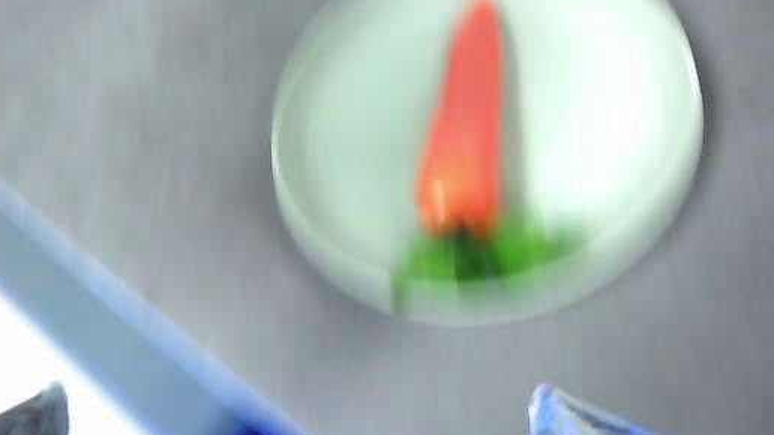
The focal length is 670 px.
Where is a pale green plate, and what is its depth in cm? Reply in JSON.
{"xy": [602, 125], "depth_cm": 32.3}
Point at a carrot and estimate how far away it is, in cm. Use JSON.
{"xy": [459, 179], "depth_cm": 30.2}
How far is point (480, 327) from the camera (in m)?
0.319
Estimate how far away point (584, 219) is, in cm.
31.5
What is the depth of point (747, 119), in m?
0.306
